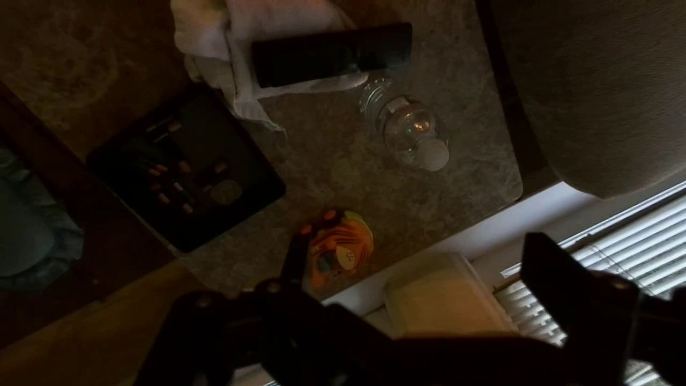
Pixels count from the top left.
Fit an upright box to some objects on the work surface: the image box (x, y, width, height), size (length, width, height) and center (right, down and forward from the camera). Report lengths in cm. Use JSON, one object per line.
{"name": "clear bottle", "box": [359, 78, 90, 93], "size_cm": [5.9, 4.2, 19.7], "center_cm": [5.9, -8.6, 43.9]}
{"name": "black tray", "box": [86, 86, 199, 166], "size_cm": [17.3, 17.2, 4.3], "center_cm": [-19.2, -3.0, 51.1]}

